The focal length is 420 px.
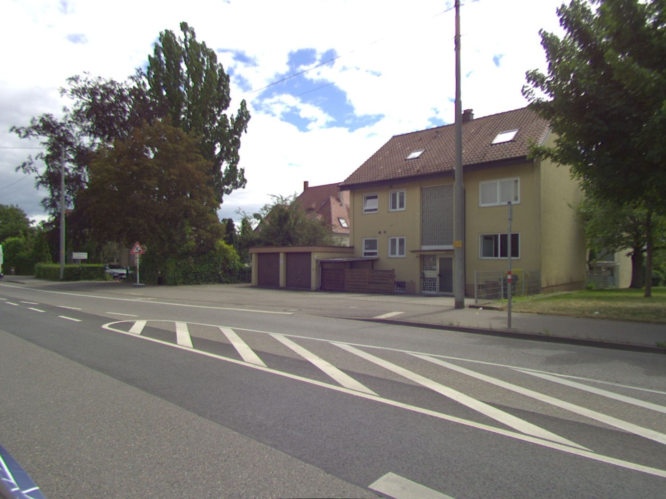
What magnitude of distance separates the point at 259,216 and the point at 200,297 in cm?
1347

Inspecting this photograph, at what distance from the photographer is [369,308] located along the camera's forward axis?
15.2 m

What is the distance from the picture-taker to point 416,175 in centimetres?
2358

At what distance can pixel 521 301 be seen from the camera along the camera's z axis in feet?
56.0

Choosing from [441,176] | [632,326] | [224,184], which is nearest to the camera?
[632,326]

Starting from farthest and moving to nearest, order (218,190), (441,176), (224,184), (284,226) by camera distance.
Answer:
(224,184) → (218,190) → (284,226) → (441,176)

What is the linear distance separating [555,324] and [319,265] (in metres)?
14.6

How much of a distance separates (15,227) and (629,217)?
81.1 m

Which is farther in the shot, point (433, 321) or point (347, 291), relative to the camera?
point (347, 291)

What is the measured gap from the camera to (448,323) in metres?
11.3

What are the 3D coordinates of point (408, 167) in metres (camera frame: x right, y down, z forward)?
(4.57, -4.89, 25.41)

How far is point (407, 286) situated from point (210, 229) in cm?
1409

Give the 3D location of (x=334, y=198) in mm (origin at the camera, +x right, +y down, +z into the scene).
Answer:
(155, -6492, 54538)

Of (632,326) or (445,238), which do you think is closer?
(632,326)

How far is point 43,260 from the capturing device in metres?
46.5

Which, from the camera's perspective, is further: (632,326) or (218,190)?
(218,190)

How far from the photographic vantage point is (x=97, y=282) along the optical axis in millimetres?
32818

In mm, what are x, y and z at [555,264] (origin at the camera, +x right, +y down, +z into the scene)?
(11543, 756, 21757)

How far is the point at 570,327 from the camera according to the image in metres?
10.6

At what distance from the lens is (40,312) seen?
14.4 metres

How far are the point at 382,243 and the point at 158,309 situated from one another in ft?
44.4

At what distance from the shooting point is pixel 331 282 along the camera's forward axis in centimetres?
2376

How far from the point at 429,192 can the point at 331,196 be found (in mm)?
32645
